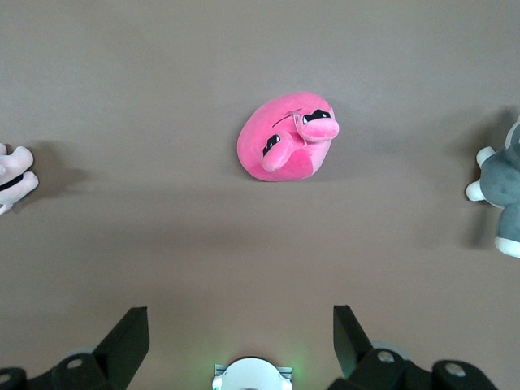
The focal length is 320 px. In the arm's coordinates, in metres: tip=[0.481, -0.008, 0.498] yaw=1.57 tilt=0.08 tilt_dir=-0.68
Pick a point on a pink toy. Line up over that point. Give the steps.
Pink toy: pixel (286, 136)
Where the gripper would land: (266, 182)
Offset right in the picture ≈ 0.035 m
Offset up in the picture ≈ 0.091 m
Picture right, in the arm's axes = (cos(yaw), sin(yaw)) = (cos(1.57), sin(1.57)) = (0.001, 1.000)
Picture up, in the arm's axes = (-sin(yaw), cos(yaw)) = (-1.000, 0.001)
Move = offset right · picture right + offset up · picture up = 0.035 · (0.001, 1.000) + 0.091 · (-1.000, 0.001) = (-0.091, 0.035) m
Target = tip + move = (0.481, -0.008) + (-0.091, 0.035) = (0.390, 0.027) m
Distance to move = √((-0.091)² + 0.035²) = 0.097 m
Lined up to begin with (within 0.02 m)? 0.097 ≥ 0.02, so no
